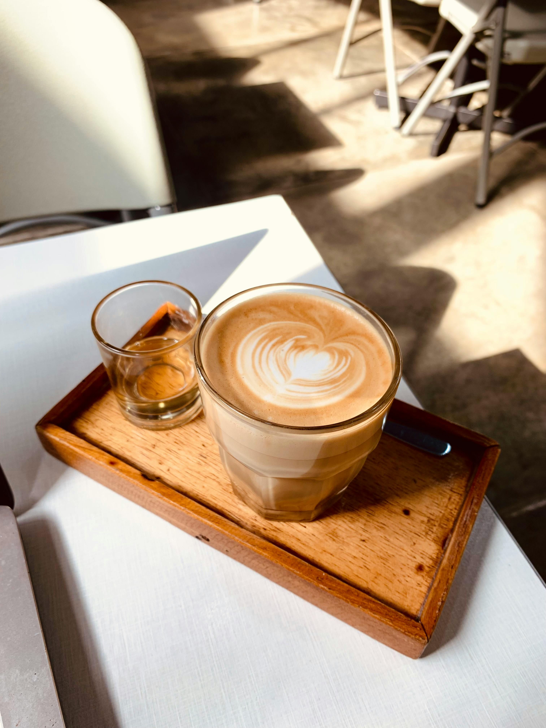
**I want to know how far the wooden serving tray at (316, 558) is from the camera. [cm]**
32.7

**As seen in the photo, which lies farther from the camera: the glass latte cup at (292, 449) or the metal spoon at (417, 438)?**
metal spoon

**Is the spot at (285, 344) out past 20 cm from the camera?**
Yes

